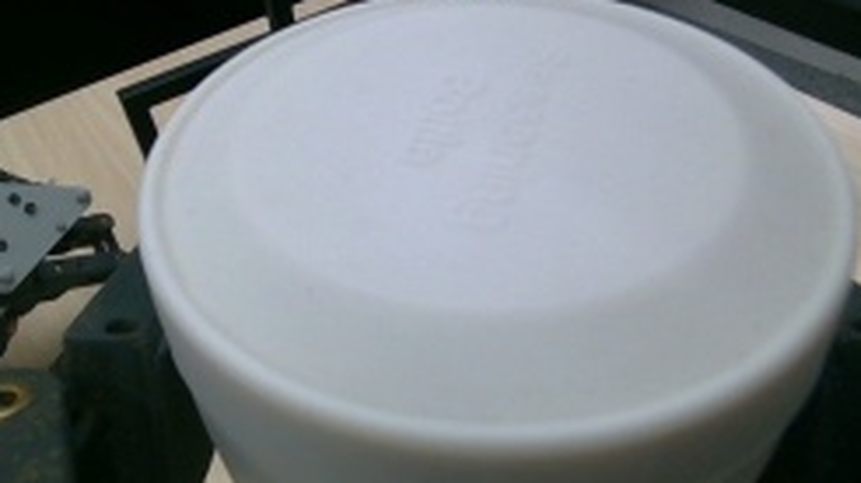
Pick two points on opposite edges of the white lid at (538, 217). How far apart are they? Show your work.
Actual span ≈ 6.1 cm
Edge pixels: (141, 217), (855, 217)
Span in the image = 855 − 141 = 714 px
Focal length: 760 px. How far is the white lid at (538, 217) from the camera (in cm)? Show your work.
Distance from the camera = focal length × actual span / span in the image = 760 × 6.1 / 714 = 6.5 cm
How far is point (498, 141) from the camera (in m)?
0.072
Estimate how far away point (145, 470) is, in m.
0.076
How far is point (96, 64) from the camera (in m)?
1.424
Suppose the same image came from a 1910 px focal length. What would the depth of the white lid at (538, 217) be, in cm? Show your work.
Distance from the camera = focal length × actual span / span in the image = 1910 × 6.1 / 714 = 16.3 cm
